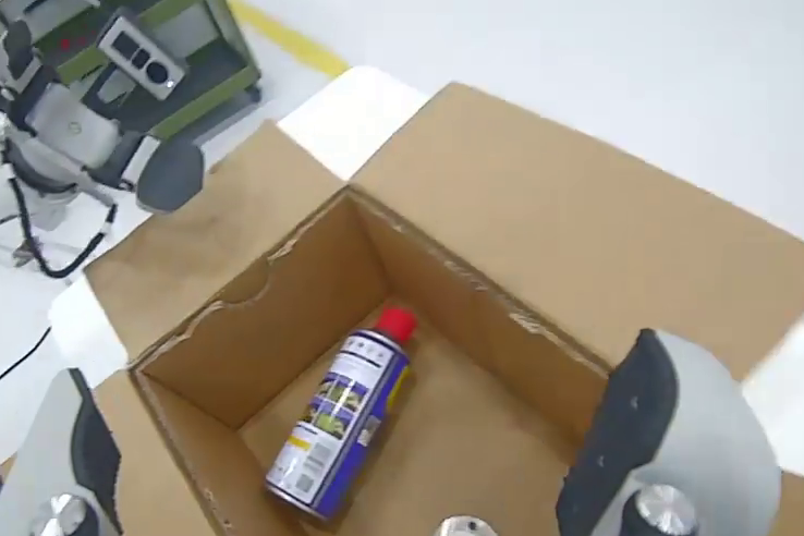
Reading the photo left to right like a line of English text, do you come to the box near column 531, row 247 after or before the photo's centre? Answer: after
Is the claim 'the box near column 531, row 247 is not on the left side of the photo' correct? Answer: yes
